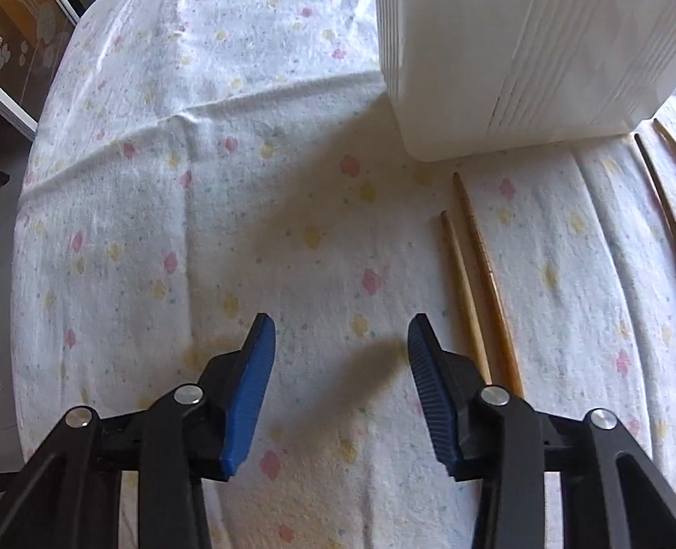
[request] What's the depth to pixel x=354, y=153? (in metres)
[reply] approximately 0.154m
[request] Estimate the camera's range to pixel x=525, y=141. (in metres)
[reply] approximately 0.139m
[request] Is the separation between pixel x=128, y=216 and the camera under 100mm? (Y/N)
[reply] N
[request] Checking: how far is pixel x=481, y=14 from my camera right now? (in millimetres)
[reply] approximately 73mm
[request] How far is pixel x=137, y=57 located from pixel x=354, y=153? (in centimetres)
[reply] approximately 17.0cm
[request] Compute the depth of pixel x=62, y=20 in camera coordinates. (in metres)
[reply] approximately 0.910m
